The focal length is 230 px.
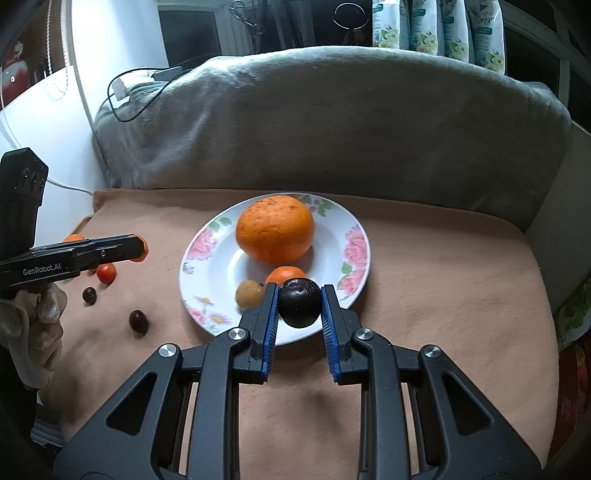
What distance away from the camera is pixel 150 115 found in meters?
0.26

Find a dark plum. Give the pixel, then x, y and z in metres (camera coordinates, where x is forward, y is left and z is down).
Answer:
[299, 307], at (0.108, -0.001, 0.037)

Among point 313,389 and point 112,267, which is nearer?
point 313,389

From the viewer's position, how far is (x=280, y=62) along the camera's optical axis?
0.594 feet

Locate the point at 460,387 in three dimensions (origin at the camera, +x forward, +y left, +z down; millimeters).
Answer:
(45, -51, 48)

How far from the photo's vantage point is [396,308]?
17.3cm

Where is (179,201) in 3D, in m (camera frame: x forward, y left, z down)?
(0.337, 0.194, -0.052)

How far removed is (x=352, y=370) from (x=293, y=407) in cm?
10.4

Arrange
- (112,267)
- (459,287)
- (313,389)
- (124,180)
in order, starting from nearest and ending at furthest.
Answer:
(313,389) < (459,287) < (112,267) < (124,180)

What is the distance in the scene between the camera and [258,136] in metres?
0.24

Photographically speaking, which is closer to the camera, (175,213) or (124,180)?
(175,213)

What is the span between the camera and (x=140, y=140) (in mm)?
288

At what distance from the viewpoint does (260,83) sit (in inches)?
7.71

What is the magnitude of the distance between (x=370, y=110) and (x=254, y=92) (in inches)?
4.72

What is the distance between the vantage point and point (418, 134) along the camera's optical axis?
7.46 inches

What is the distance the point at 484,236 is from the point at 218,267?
30.1 cm

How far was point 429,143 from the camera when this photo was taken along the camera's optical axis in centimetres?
19.1

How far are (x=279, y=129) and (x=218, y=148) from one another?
3.32 inches
